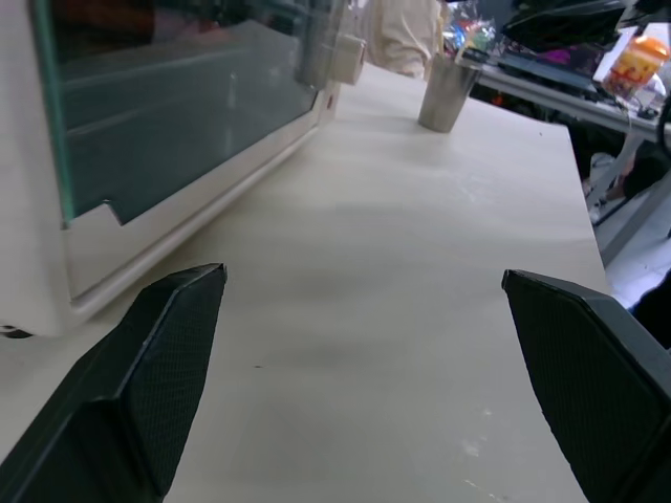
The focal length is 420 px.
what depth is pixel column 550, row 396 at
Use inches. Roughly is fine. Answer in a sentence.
The distance from the camera to pixel column 550, row 396 is 3 inches.

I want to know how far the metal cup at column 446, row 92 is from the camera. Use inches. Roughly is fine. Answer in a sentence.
The scene depth at the metal cup at column 446, row 92 is 19 inches.

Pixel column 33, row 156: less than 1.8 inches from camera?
No.

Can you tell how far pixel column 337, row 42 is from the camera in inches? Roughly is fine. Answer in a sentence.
The distance between the camera and pixel column 337, row 42 comes out to 13 inches.

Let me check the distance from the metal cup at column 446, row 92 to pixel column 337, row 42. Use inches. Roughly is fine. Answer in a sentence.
The segment joining the metal cup at column 446, row 92 and pixel column 337, row 42 has a length of 8 inches.

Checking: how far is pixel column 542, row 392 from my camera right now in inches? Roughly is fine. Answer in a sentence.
The range from the camera to pixel column 542, row 392 is 3 inches.

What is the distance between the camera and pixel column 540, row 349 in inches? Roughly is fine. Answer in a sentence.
Looking through the camera, pixel column 540, row 349 is about 3 inches away.

